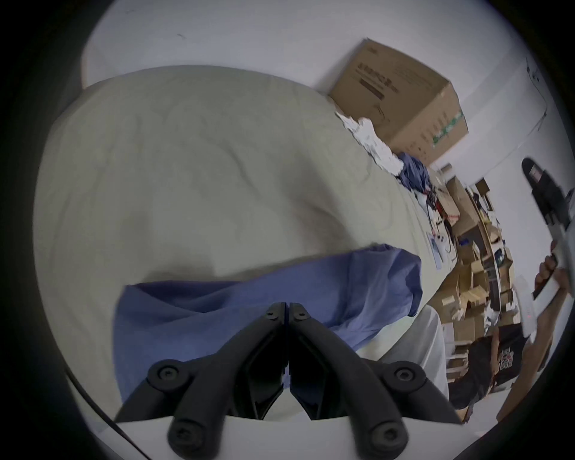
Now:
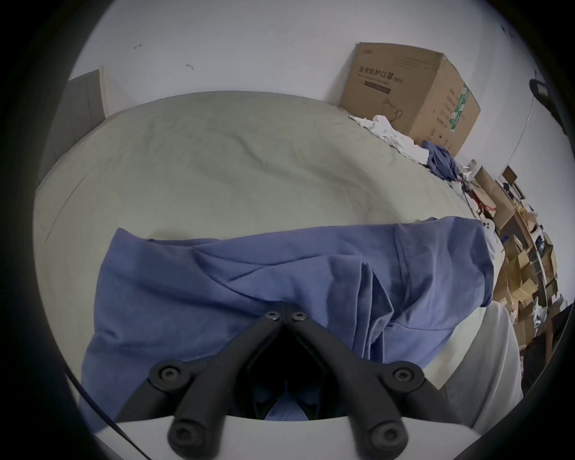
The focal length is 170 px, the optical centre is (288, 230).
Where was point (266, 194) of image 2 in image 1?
[261, 225]
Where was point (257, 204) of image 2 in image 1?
[255, 236]
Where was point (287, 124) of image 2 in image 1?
[277, 130]
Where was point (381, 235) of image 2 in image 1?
[338, 263]
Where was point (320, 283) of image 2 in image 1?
[298, 298]
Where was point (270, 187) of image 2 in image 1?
[264, 217]
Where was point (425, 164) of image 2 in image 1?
[397, 176]
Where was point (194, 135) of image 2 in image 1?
[189, 142]
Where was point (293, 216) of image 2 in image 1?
[281, 246]
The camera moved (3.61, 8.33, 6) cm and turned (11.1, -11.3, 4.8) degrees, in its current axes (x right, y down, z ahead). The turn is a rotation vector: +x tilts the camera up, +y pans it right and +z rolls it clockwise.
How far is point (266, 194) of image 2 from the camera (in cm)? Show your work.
Same point in image 1: (261, 225)
Lens distortion: small
Corrected for the turn = (261, 225) rotated by (-11.1, 11.3, -4.8) degrees = (296, 259)
Shift in y = 259 - 194 = 65 px
Pixels from centre = 259 - 230 = 29 px
Depth = (focal length * move down - pixels from centre * move ahead) / shift = (170 * 8.33 - 29 * 6) / 65 = (1416.1 - 174) / 65 = 1242.1 / 65 = 19.1 cm
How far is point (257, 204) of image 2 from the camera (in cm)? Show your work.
Same point in image 1: (255, 236)
Lens distortion: small
Corrected for the turn = (255, 236) rotated by (-11.1, 11.3, -4.8) degrees = (291, 271)
Shift in y = 271 - 204 = 67 px
Pixels from centre = 271 - 230 = 41 px
Depth = (focal length * move down - pixels from centre * move ahead) / shift = (170 * 8.33 - 41 * 6) / 67 = (1416.1 - 246) / 67 = 1170.1 / 67 = 17.5 cm
